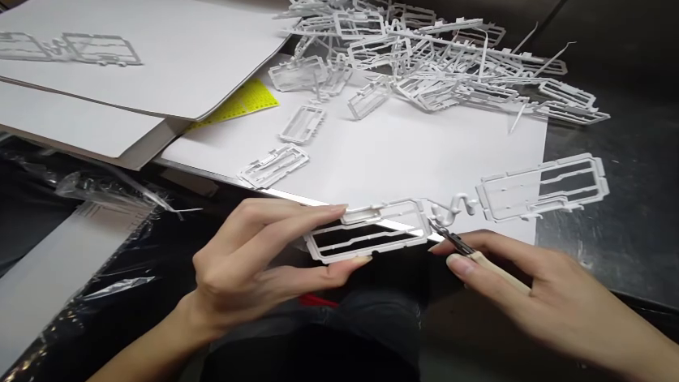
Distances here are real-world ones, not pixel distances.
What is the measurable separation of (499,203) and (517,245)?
42 mm

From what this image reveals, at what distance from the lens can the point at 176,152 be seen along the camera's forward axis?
36.1 centimetres

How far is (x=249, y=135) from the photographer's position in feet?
1.219

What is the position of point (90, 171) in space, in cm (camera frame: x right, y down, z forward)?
(-42.3, -4.4, 46.6)

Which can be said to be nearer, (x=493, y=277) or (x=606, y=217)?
(x=493, y=277)

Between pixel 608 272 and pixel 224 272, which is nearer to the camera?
pixel 224 272

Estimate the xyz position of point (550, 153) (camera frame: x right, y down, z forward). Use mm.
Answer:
(305, -72, 352)

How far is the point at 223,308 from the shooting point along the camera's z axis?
17.6 centimetres

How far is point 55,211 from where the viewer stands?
2.179 ft

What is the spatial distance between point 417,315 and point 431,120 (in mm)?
460

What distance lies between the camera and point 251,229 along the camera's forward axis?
160 millimetres

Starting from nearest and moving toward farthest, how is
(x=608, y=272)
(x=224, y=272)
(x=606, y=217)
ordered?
1. (x=224, y=272)
2. (x=608, y=272)
3. (x=606, y=217)

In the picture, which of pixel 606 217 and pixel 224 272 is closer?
pixel 224 272

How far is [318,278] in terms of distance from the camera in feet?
0.595

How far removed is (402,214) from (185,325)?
0.193m

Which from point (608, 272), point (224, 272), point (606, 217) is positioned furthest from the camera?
point (606, 217)

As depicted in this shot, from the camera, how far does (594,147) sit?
350 mm

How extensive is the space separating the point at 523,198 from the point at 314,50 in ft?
1.603

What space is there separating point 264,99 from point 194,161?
164mm

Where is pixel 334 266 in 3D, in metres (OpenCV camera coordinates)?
(-0.003, 0.070, 0.183)

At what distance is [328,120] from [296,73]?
12.3 centimetres

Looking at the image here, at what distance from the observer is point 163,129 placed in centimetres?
35.3

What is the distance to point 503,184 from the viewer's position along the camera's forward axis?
6.77 inches
